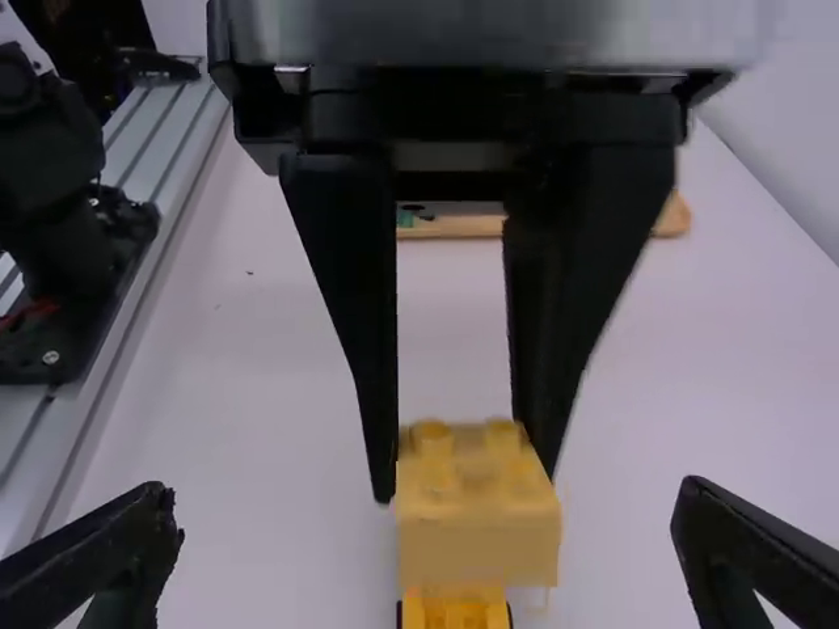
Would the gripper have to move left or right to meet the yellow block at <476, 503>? right
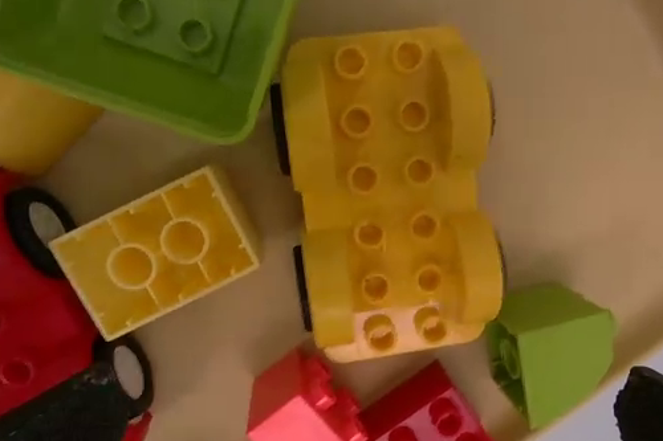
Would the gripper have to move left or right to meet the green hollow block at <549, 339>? right
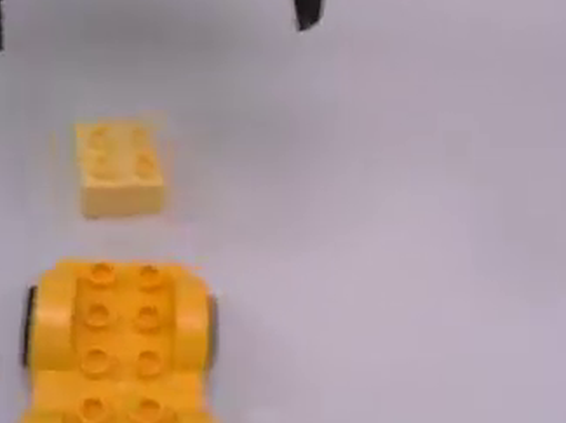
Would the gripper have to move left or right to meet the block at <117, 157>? left
